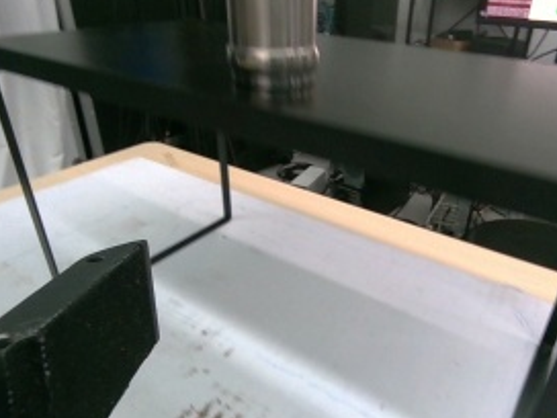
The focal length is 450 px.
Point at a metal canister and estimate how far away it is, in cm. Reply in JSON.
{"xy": [273, 52], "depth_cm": 18.9}
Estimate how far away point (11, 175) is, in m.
1.597
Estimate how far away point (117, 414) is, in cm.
30.0
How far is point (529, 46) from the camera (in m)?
2.723
